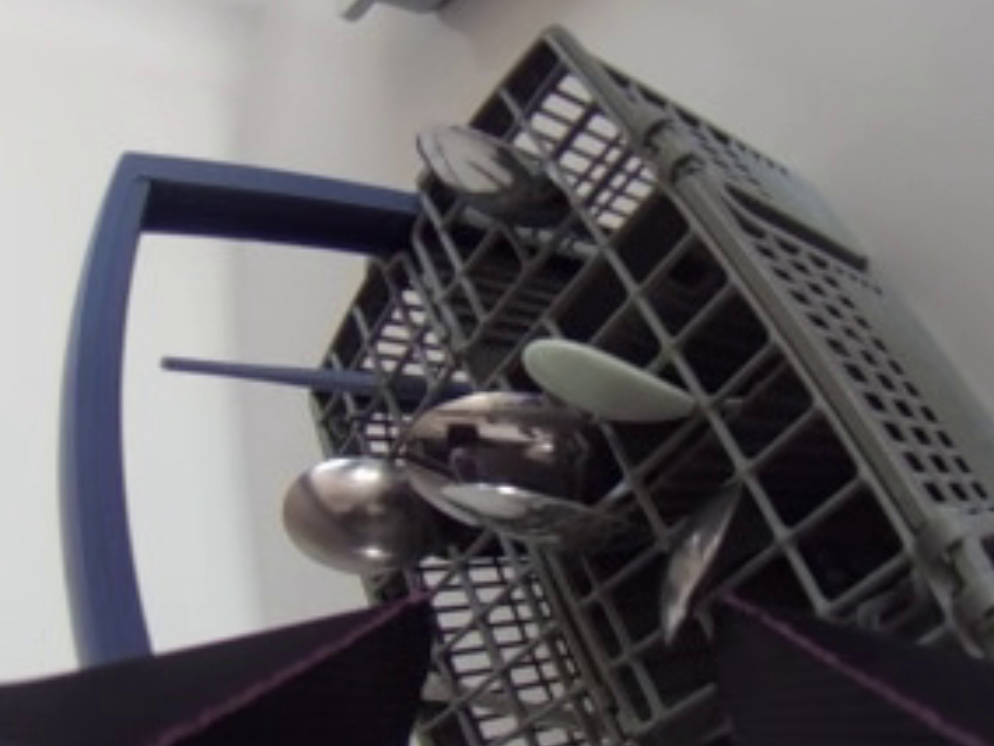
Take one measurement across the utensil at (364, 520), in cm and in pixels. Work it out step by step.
True span ≈ 2.6 cm
Endpoints: (364, 460), (364, 572)
Apparent span = 572 − 460 = 112 px
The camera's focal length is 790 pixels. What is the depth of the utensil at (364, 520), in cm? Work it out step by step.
Distance from the camera = focal length × true span ÷ apparent span = 790 × 2.6 ÷ 112 = 18.3 cm
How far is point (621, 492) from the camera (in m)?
0.15
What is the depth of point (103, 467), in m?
0.11
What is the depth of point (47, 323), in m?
0.53
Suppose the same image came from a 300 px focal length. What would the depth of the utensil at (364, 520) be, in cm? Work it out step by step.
Distance from the camera = focal length × true span ÷ apparent span = 300 × 2.6 ÷ 112 = 7.0 cm
